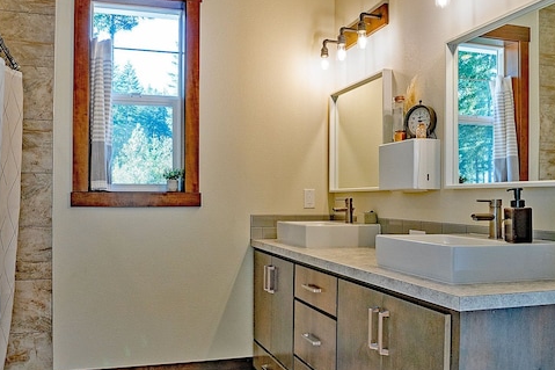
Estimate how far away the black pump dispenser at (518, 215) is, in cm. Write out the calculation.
Edge pixels: (517, 187), (518, 243)
Physical span ~ 18.1 cm
Span in the image = sqrt((518 - 517)**2 + (243 - 187)**2) = 56 px
Focal length ~ 520 px
Depth = focal length * physical span / span in the image = 520 * 18.1 / 56 = 168.1 cm
